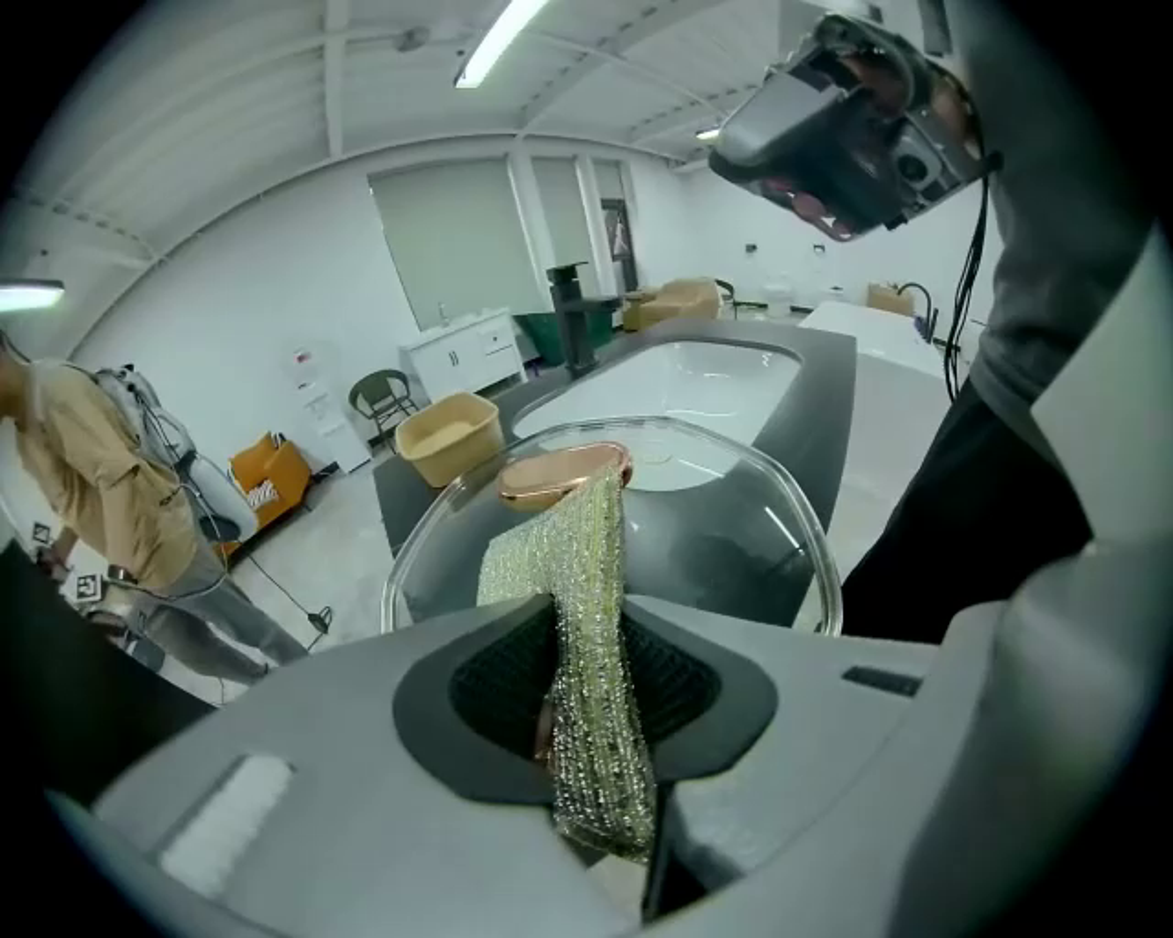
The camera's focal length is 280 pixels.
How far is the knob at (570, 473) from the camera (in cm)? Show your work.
Physical size: about 7.2 cm
Edge pixels: (498, 493), (631, 457)
Size in the image = sqrt((631 - 498)^2 + (493 - 457)^2) = 138 px
Distance from the camera = focal length * physical size / size in the image = 280 * 7.2 / 138 = 14.6 cm
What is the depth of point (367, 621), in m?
0.976
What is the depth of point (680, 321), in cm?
67.3
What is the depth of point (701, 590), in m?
0.150
